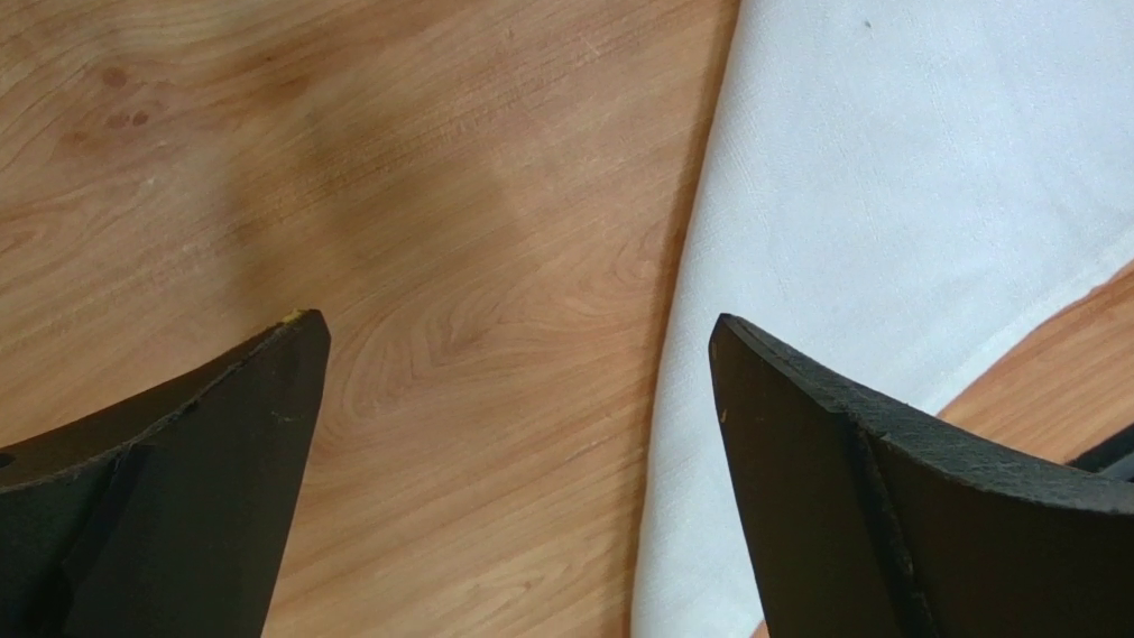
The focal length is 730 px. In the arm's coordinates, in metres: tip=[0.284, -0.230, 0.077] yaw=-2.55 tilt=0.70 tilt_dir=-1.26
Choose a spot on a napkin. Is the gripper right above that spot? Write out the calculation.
Napkin: pixel (939, 150)
Going straight down, the gripper lands at: (468, 259)
Error right in the picture: about 0.158 m
Error up in the picture: about 0.030 m
Picture right, in the arm's axes = (cos(yaw), sin(yaw)) = (cos(-2.55), sin(-2.55)) = (-0.830, -0.558)
Picture up, in the arm's axes = (-sin(yaw), cos(yaw)) = (0.558, -0.830)
Move = error right * picture right + error up * picture up = 0.158 * (-0.830, -0.558) + 0.030 * (0.558, -0.830) = (-0.114, -0.113) m
Target = tip + move = (0.284, -0.230) + (-0.114, -0.113) = (0.170, -0.343) m
Distance to move = sqrt((-0.114)^2 + (-0.113)^2) = 0.161 m
Lined up (within 0.02 m)? 0.161 >= 0.02, so no
